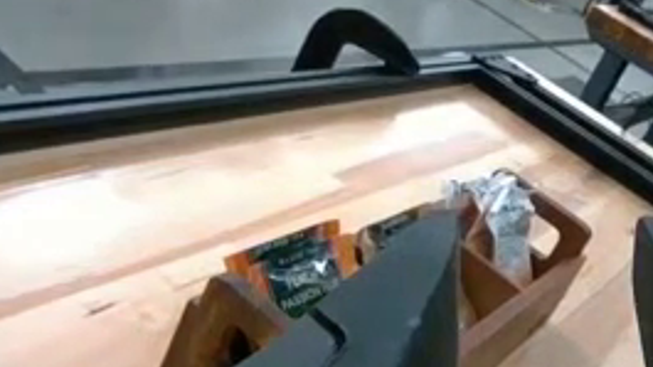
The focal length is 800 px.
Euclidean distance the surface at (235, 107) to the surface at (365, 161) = 10 centimeters
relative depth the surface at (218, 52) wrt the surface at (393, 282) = 246 centimeters
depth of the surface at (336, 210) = 51 centimeters
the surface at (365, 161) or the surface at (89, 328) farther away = the surface at (365, 161)
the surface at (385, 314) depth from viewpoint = 8 centimeters
